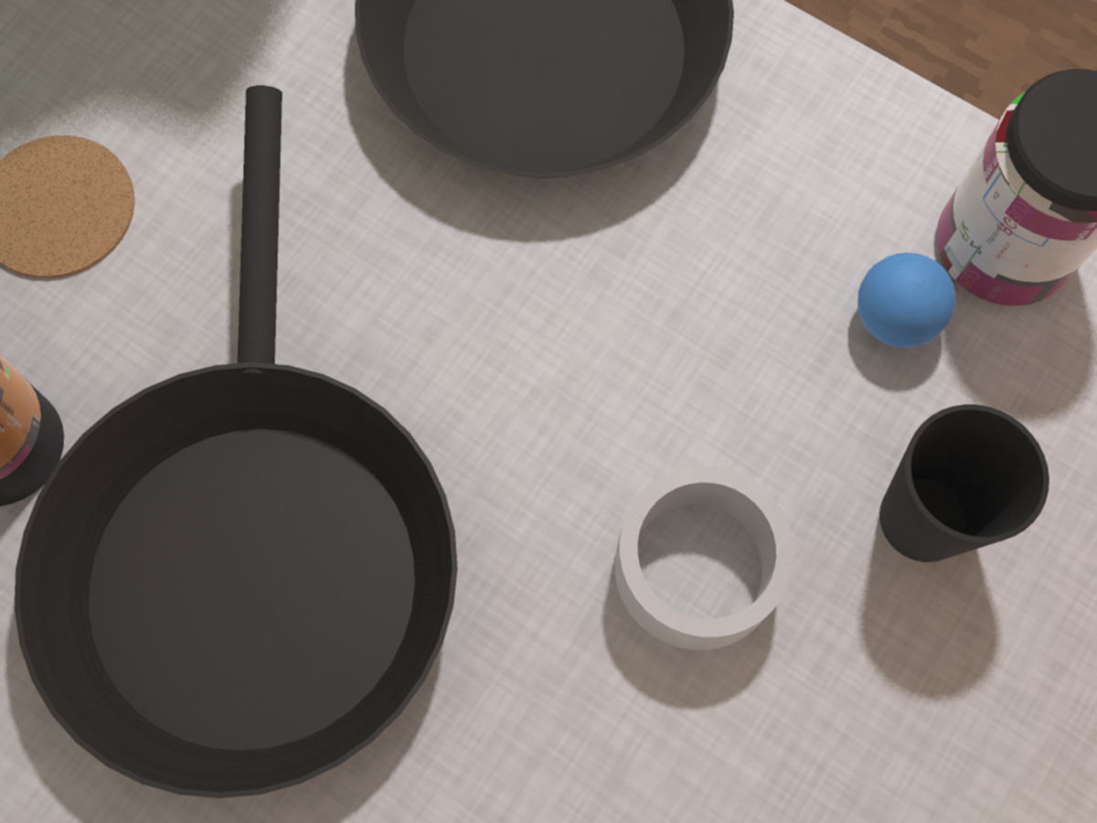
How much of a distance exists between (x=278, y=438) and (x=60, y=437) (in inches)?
5.05

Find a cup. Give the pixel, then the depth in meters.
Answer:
(963, 484), 0.762 meters

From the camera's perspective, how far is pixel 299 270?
0.823 m

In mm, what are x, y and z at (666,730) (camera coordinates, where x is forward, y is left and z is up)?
(736, -66, -178)

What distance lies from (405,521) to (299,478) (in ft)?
0.225

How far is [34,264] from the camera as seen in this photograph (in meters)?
0.818

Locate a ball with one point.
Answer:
[906, 300]

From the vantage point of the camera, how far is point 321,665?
0.741 meters

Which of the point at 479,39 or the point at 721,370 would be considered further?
the point at 479,39

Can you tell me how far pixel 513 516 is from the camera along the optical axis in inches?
30.47

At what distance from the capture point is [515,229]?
32.81 inches

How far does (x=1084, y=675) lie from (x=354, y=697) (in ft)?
1.354

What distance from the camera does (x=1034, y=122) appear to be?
70.3cm

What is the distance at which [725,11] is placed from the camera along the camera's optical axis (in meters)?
0.837

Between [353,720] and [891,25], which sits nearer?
[353,720]

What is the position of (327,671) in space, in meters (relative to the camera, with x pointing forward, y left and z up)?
(0.740, 0.124, -0.146)

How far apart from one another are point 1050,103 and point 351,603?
472 mm

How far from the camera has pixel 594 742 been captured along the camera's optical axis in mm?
733

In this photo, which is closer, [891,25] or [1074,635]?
[1074,635]
